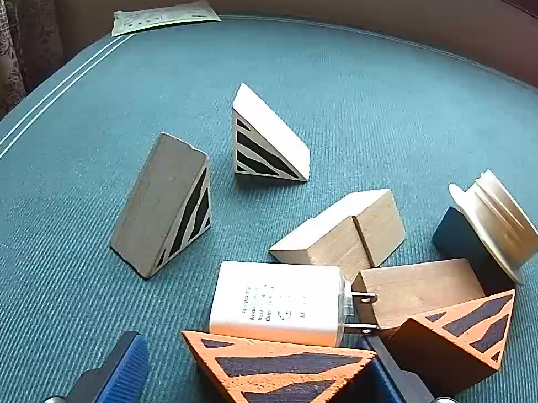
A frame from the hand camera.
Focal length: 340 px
1. Suppose the wrist-camera picture is spun 180 degrees. Of the grey wedge at <166, 204> or the white charger, which ends up closer to the image's bottom?
A. the white charger B. the grey wedge
B
2. Suppose the wrist-camera picture is spun 180 degrees. Of the grey wedge at <166, 204> or the white charger, which ends up closer to the image's top?
A. the white charger B. the grey wedge
A
3. Sweeping a vertical line from the image's left edge toward its right, would it reach the grey wedge at <166, 204> before the white charger?
A. no B. yes
B
4. Interpolating halfway from the white charger toward the grey wedge at <166, 204>, is the new point to the left or right of where you started?
A. right B. left
B
5. Suppose a caption reads 'the orange black-striped wedge at <282, 383> appears on the right side of the cream threaded cap at <500, 226>'. Is the caption correct?
A. no B. yes
A
6. If the photo were rotated 180 degrees, would the orange black-striped wedge at <282, 383> be to the left or right of the cream threaded cap at <500, 226>?
A. left B. right
B
